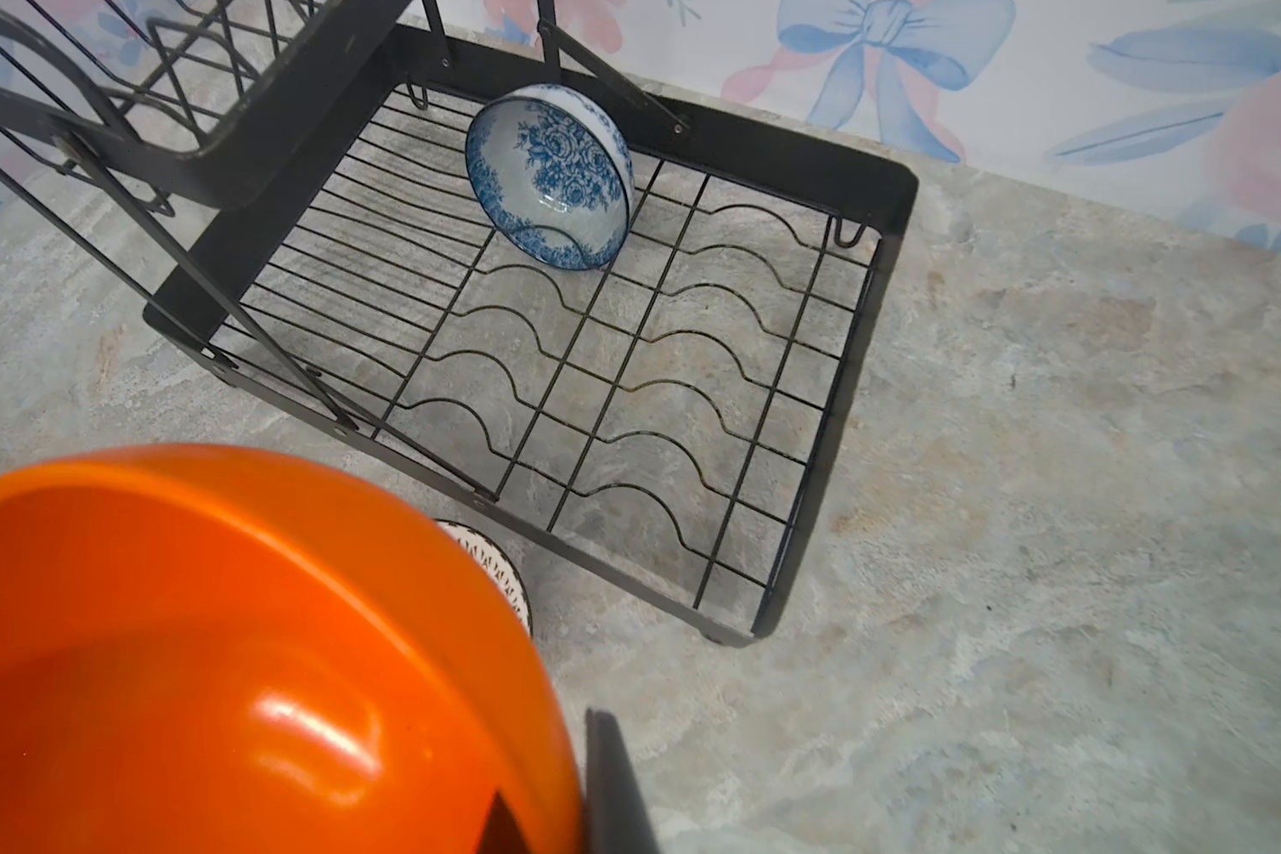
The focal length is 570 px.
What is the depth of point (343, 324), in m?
0.41
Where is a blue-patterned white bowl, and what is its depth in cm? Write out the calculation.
Location: (548, 153)
Opposite edges: (538, 85), (561, 267)
Apparent size = √((561 - 538)² + (267 - 85)²) = 183 px
Physical size ≈ 11.5 cm
Depth = focal length · physical size / apparent size = 570 · 11.5 / 183 = 35.8 cm
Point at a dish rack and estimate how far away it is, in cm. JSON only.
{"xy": [627, 404], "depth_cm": 37.5}
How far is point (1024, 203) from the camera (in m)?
0.41
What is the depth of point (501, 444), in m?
0.37
